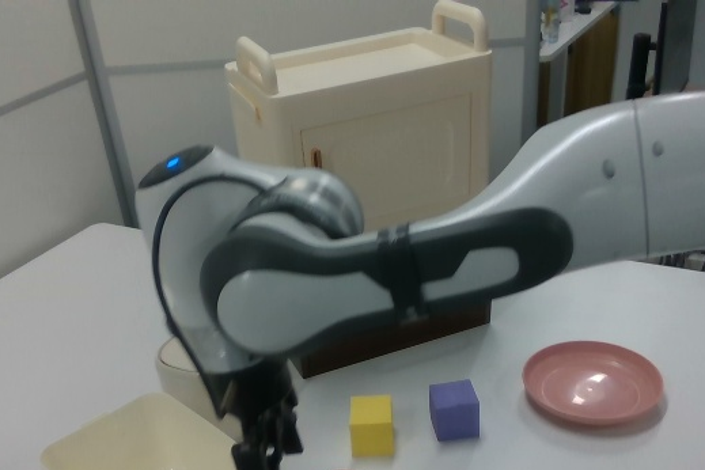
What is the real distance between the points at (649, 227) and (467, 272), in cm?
12.5
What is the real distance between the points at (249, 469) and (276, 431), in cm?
4.9
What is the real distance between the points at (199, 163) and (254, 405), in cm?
22.5
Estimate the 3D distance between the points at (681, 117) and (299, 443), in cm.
49.3
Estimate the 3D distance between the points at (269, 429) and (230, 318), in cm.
22.3
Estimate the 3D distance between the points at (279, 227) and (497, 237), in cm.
15.3
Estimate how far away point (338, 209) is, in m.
0.64
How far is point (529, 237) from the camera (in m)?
0.54
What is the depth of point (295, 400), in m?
0.87
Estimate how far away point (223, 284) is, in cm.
57.0
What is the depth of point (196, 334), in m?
0.70
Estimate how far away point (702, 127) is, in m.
0.53
